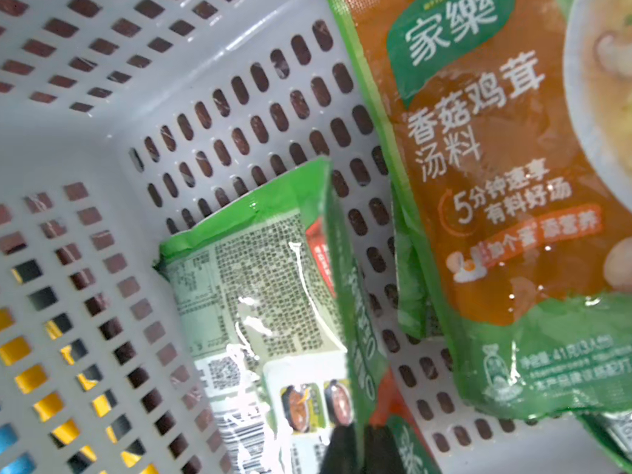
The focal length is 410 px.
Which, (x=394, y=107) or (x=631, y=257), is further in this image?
(x=394, y=107)

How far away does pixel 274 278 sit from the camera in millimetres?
147

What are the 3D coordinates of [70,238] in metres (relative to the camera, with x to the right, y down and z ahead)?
(-0.093, 0.000, 0.170)

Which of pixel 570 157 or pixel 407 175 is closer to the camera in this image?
pixel 570 157

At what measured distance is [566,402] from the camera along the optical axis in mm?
116

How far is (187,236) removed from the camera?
0.177 m

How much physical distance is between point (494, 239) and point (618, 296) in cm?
3.5

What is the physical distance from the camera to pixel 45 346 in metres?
0.155

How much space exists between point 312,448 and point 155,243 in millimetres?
105

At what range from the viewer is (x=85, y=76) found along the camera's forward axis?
15.0 cm

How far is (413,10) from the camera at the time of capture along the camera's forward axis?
126mm

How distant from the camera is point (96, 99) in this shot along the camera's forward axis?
0.538 ft

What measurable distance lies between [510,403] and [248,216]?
0.344 feet

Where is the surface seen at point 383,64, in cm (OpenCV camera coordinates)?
(2.3, -5.5, 13.4)

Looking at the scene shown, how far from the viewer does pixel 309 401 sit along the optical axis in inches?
5.85

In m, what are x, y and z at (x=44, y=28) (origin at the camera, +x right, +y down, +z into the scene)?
(-0.078, -0.057, 0.126)

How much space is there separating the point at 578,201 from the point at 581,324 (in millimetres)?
33

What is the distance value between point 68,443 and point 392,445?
125mm

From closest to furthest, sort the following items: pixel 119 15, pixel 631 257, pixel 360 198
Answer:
pixel 631 257 → pixel 119 15 → pixel 360 198

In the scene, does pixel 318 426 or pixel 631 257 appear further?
pixel 318 426

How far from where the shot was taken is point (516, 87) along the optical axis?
108 millimetres

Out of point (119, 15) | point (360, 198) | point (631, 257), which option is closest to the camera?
point (631, 257)

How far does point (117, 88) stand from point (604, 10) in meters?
0.163
